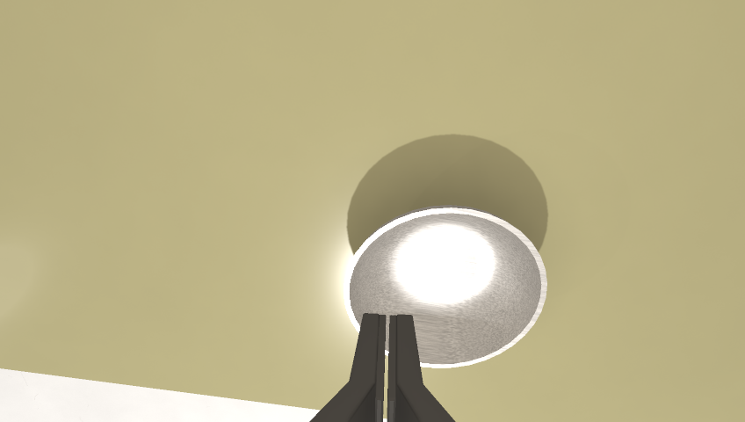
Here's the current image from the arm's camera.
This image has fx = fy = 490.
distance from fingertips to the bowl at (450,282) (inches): 6
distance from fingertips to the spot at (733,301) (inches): 10
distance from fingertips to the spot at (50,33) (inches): 8
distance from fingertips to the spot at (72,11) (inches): 8
